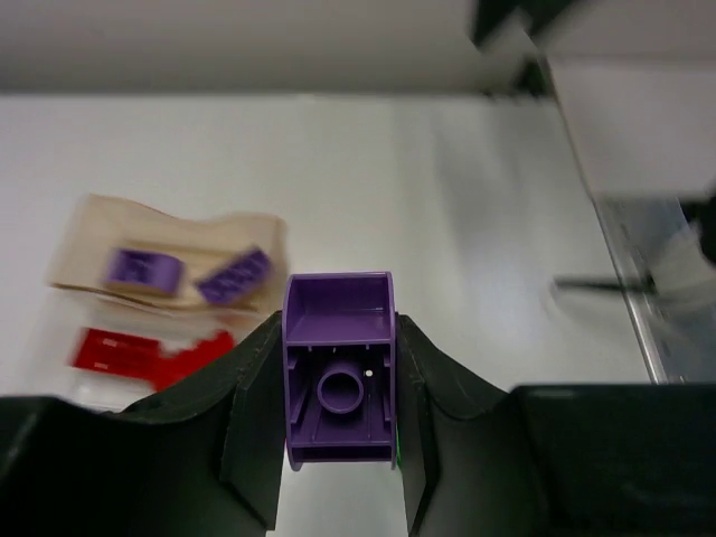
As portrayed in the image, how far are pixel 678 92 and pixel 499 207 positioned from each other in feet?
0.958

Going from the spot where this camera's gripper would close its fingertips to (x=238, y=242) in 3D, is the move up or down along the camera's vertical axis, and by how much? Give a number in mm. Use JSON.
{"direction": "up", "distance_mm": 43}

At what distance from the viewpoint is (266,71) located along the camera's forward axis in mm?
520

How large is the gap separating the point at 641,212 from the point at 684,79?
0.719 feet

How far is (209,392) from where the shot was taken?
3.23 inches

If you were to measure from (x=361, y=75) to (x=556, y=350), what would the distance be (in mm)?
385

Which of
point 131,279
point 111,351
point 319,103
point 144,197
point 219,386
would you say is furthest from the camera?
point 319,103

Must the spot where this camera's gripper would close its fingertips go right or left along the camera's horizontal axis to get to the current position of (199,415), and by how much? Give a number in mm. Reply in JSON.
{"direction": "left", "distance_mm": 18}

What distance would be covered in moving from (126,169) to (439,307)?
330 mm

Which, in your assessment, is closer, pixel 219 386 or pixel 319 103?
pixel 219 386

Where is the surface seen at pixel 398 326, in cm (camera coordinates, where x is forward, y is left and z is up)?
(12.9, -1.1, -1.7)

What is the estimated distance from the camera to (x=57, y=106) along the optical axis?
45.4 cm

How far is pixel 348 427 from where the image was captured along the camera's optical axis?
126mm

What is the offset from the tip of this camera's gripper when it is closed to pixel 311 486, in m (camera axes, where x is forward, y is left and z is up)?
(0.176, 0.031, -0.144)

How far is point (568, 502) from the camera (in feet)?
0.102

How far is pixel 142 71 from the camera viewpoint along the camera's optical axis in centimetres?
50.6

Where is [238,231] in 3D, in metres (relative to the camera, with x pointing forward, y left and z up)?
(0.408, 0.115, 0.035)

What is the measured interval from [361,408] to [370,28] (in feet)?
1.530

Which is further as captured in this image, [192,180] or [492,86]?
[492,86]

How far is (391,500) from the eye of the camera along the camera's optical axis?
325 mm

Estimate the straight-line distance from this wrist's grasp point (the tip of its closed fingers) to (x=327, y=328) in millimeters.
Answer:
16

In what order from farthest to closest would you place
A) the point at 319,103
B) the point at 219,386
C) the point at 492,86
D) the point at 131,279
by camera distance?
the point at 492,86 → the point at 319,103 → the point at 131,279 → the point at 219,386

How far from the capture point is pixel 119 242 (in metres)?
0.366

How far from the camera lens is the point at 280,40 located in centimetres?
48.7

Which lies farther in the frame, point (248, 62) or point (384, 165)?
point (248, 62)

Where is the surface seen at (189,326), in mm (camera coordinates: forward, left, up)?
(368, 145, -48)

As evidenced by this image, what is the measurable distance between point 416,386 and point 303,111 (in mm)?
443
